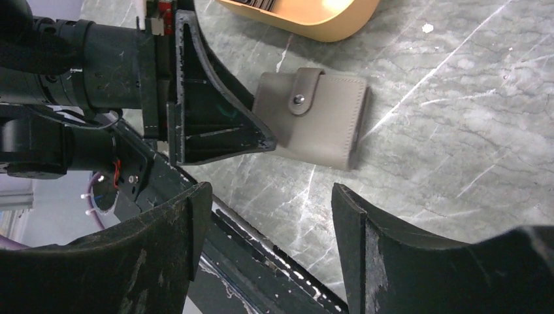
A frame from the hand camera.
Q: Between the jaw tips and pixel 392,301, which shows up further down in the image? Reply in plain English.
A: Pixel 392,301 is further down in the image.
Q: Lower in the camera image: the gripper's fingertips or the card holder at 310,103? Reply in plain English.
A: The gripper's fingertips are lower in the camera image.
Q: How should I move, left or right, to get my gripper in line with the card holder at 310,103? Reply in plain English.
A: Looks like right.
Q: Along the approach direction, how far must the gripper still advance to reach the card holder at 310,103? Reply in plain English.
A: 0.106 metres in the pointing direction.
